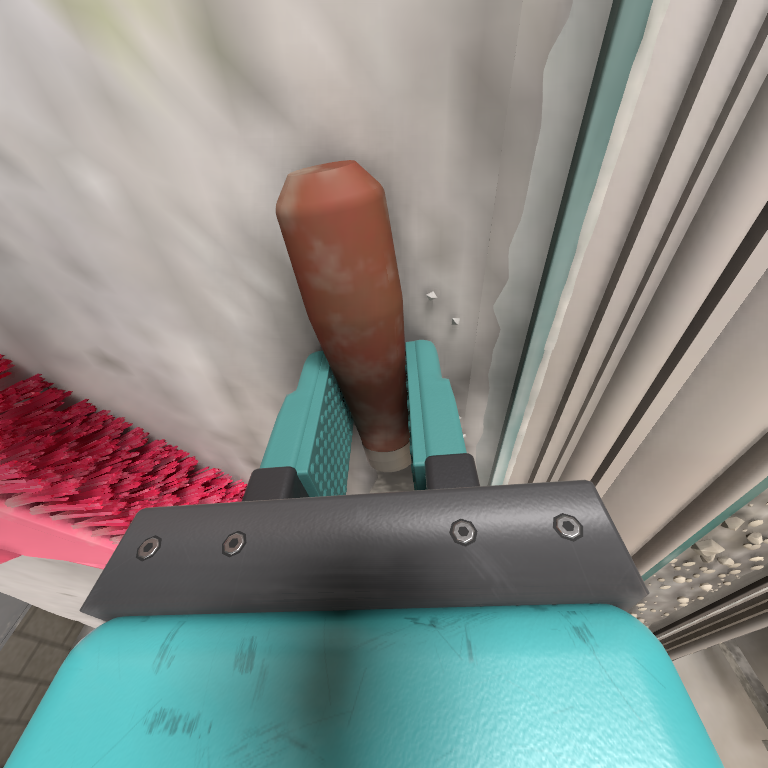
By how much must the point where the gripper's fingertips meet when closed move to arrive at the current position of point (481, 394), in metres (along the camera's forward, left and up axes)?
(0.006, -0.043, -0.005)

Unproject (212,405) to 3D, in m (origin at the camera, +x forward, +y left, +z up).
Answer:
(0.144, 0.075, -0.009)

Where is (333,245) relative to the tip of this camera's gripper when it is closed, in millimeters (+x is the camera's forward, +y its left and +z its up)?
(-54, 9, 32)

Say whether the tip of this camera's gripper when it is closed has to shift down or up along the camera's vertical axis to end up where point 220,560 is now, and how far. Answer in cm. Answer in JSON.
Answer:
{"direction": "down", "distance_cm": 3.3}

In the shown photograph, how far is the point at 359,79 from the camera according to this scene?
0.241 ft

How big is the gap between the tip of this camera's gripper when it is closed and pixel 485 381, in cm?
4.4

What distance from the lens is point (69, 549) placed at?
18.3 cm

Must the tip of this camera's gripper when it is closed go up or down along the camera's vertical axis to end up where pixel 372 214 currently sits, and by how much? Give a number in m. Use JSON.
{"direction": "up", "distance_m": 0.039}

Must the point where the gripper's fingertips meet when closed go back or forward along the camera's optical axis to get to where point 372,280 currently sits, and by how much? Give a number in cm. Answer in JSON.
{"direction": "back", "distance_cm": 4.7}

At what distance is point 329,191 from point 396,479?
0.428ft

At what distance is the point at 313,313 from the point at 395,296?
0.02 metres

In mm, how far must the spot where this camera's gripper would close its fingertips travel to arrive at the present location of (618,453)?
101

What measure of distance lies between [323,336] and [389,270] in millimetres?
27

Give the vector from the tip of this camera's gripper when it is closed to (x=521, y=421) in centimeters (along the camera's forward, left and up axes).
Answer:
(0.4, -5.9, -1.6)

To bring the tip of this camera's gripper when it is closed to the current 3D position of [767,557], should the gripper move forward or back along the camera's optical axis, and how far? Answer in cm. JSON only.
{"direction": "forward", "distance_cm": 11.4}

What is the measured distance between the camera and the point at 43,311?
114 millimetres

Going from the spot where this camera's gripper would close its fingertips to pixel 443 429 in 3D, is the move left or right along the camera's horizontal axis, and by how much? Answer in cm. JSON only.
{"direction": "right", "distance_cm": 1.8}

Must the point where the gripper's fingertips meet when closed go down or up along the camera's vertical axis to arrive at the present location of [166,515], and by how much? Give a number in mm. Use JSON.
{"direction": "down", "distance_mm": 28}

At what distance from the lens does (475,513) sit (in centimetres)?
6.1

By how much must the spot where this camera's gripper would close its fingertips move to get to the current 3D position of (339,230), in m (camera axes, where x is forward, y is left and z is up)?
(-0.056, 0.007, 0.035)
